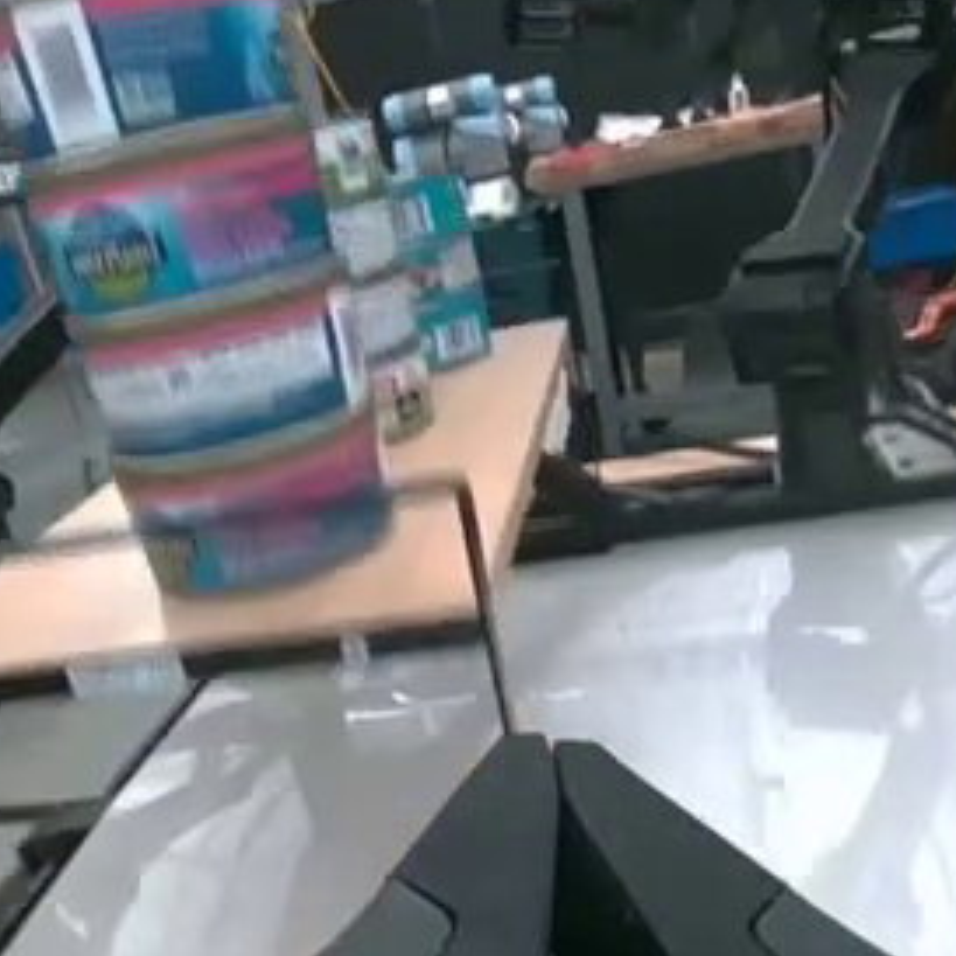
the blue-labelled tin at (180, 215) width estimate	3.9 centimeters
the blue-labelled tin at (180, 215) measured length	7.5 centimeters
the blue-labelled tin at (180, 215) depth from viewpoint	29.2 centimeters
